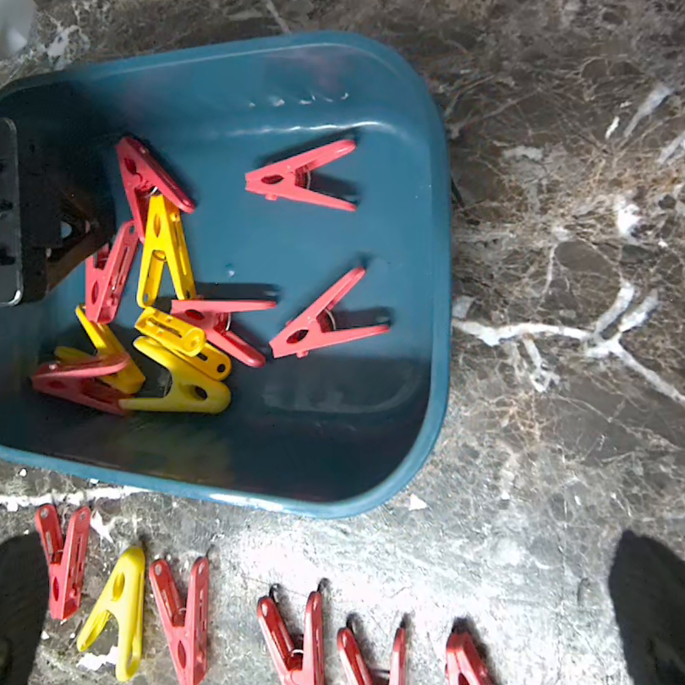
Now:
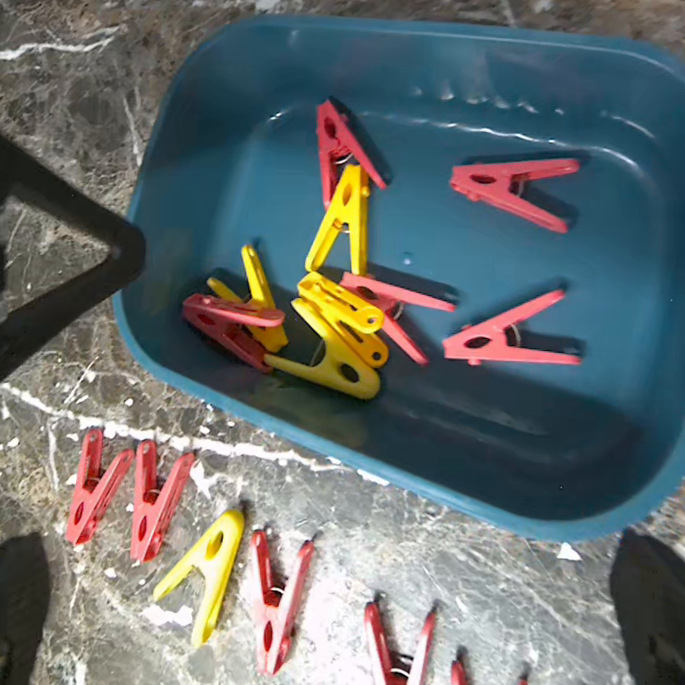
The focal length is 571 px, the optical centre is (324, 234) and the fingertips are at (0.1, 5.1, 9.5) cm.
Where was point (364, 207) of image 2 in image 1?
[177, 232]
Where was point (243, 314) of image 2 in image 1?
[91, 367]
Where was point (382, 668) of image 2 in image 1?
[282, 653]
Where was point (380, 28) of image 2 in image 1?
[149, 64]
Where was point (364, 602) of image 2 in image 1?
[259, 598]
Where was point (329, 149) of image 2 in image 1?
[133, 186]
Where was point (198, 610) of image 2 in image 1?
[120, 648]
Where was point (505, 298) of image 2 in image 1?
[316, 286]
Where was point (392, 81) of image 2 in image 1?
[170, 107]
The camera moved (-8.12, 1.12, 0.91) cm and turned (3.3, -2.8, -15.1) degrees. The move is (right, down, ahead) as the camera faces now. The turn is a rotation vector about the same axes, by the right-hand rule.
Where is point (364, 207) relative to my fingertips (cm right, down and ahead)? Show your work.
In image 1: (177, 232)
Lens distortion: small
Corrected for the turn = (177, 232) rotated by (-3.3, 2.8, 15.1) degrees = (207, 230)
Shift in x = 207 - 364 = -157 px
Pixels from centre = 207 - 324 = -117 px
Depth = (focal length * move right - pixels from centre * move ahead) / shift = (571 * (-8.12) - (-117) * 0.91) / (-157) = (-4636.52 - (-106.47)) / (-157) = -4530.05 / (-157) = 28.9 cm
Right of the camera: about 2.0 cm
Down from the camera: about -1.2 cm
Offset = (right, down, depth) - fingertips = (2.0, -1.2, 28.9) - (0.1, 5.1, 9.5) = (1.9, -6.3, 19.4) cm
Between the fingers? no
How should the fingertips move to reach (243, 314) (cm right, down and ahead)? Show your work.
In image 1: (91, 367)
Lens distortion: small
Corrected for the turn = (91, 367) rotated by (-3.3, 2.8, 15.1) degrees = (90, 337)
Shift in x = 90 - 243 = -153 px
Pixels from centre = 90 - 324 = -234 px
Depth = (focal length * move right - pixels from centre * move ahead) / shift = (571 * (-8.12) - (-234) * 0.91) / (-153) = (-4636.52 - (-212.94)) / (-153) = -4423.58 / (-153) = 28.9 cm
Right of the camera: about -4.1 cm
Down from the camera: about 3.8 cm
Offset = (right, down, depth) - fingertips = (-4.1, 3.8, 28.9) - (0.1, 5.1, 9.5) = (-4.2, -1.3, 19.4) cm
Between the fingers? no
